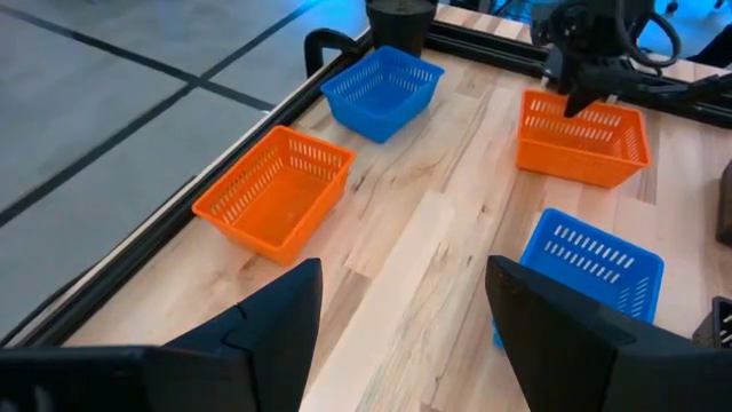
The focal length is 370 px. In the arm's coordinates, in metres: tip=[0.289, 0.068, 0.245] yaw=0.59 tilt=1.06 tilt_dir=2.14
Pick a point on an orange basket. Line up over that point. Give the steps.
Orange basket: at (268, 204)
Going straight down, the gripper lands: below the picture
Error right in the picture ≈ -0.125 m
Error up in the picture ≈ 0.240 m
Picture right, in the arm's axes = (cos(yaw), sin(yaw)) = (cos(0.59), sin(0.59)) = (0.831, 0.556)
Picture up, in the arm's axes = (-sin(yaw), cos(yaw)) = (-0.556, 0.831)
Move = error right * picture right + error up * picture up = -0.125 * (0.831, 0.556) + 0.240 * (-0.556, 0.831) = (-0.237, 0.130) m
Target = tip + move = (0.289, 0.068) + (-0.237, 0.130) = (0.052, 0.198) m
Length of the move = sqrt((-0.237)^2 + 0.130^2) = 0.270 m
Lined up already (within 0.02 m)? 0.270 >= 0.02, so no
